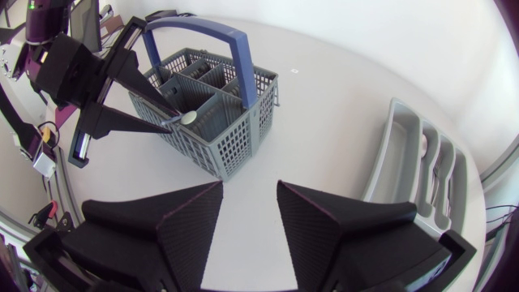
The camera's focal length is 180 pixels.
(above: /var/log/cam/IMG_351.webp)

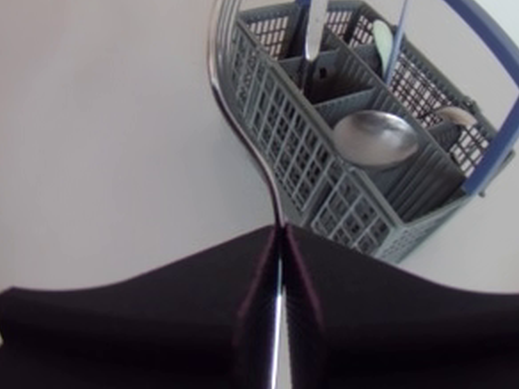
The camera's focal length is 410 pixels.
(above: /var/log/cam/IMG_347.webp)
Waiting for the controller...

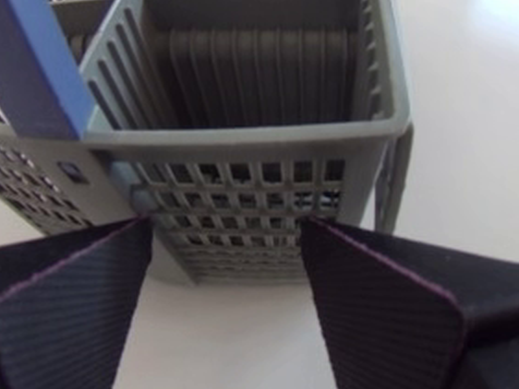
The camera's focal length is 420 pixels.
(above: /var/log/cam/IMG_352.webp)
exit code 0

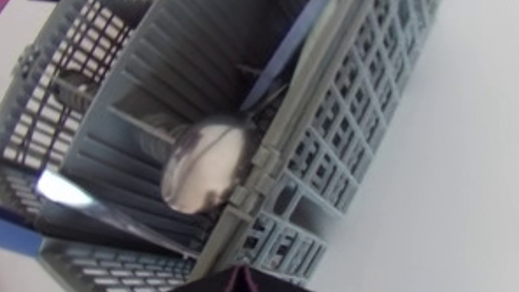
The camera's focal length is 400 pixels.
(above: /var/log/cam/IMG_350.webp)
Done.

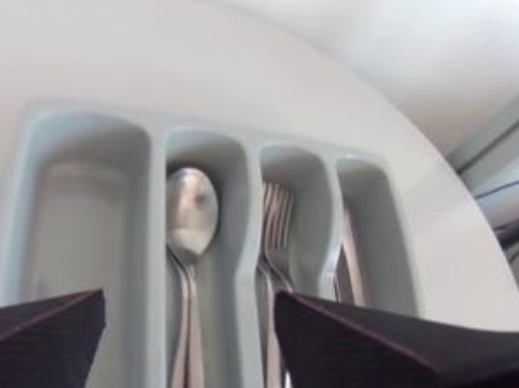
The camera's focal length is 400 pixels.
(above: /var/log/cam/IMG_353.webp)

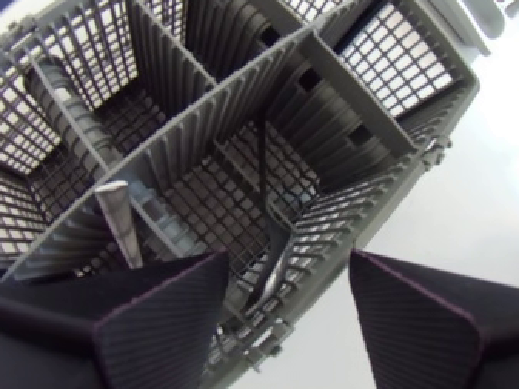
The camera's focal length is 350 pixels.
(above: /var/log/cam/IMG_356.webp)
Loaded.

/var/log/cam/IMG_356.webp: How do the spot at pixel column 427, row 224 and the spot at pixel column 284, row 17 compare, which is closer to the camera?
the spot at pixel column 284, row 17
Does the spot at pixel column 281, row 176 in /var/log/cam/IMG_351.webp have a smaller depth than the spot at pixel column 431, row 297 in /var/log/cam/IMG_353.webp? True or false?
true
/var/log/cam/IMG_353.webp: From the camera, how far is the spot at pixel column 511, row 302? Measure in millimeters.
426mm
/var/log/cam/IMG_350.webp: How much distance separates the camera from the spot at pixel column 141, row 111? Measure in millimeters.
173mm
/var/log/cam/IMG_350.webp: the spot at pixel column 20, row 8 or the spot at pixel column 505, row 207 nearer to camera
the spot at pixel column 505, row 207
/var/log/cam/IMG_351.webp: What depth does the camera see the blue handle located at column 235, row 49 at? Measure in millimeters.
159mm
